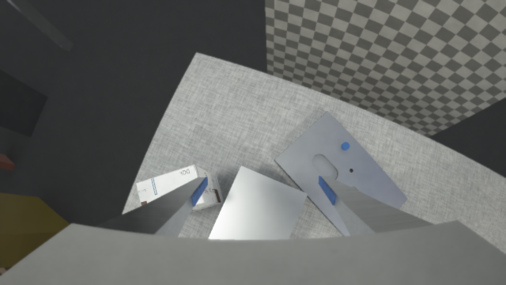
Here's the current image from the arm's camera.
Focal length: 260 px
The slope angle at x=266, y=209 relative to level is 0°.
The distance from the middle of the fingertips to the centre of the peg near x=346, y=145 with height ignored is 0.11 meters.
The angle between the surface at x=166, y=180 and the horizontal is 0°.
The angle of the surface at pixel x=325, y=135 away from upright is 90°.
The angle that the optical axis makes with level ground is 76°.
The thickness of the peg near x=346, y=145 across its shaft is 0.01 meters.
